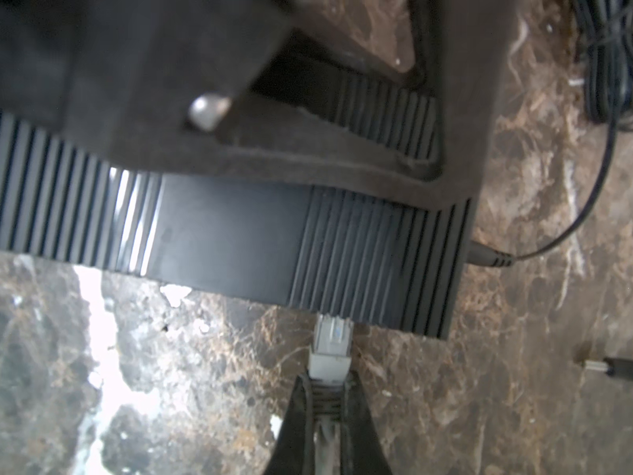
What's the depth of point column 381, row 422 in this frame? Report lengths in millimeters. 109 millimeters.
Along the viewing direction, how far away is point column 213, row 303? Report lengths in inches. 4.0 inches.
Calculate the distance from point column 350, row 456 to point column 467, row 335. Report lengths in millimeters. 75 millimeters.
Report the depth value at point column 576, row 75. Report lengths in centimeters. 10.9 centimeters.
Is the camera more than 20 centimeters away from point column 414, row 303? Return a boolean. False
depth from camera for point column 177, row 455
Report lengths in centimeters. 10.3 centimeters.
